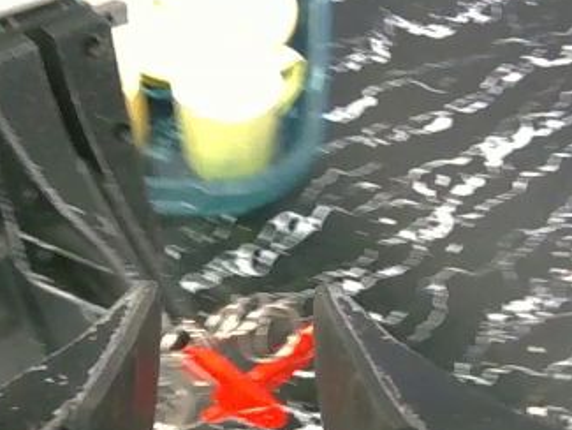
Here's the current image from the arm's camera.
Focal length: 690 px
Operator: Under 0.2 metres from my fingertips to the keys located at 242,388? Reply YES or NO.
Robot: YES
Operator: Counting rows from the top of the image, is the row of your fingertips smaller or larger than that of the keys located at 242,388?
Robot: smaller
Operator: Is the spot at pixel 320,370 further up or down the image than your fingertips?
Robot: down
